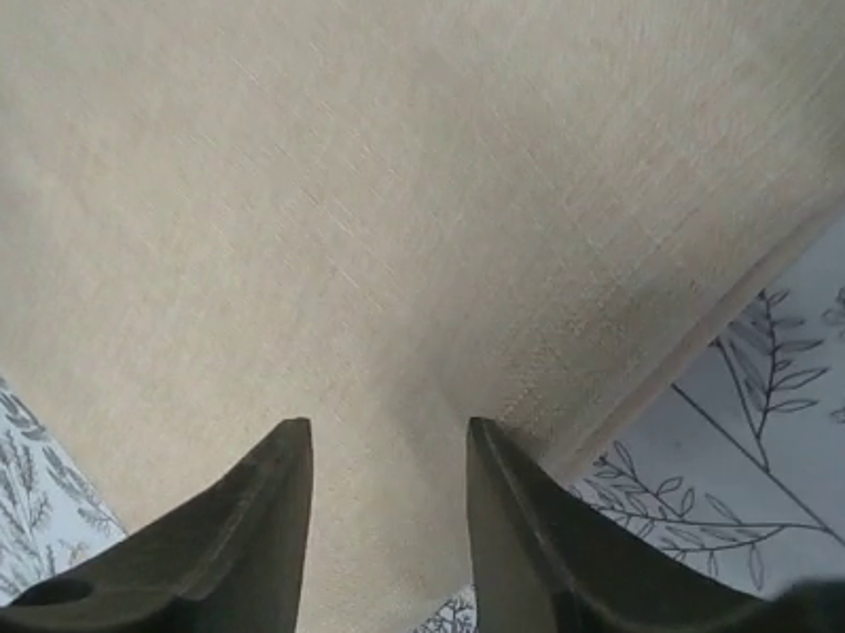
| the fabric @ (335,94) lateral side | left |
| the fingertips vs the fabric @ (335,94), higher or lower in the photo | lower |
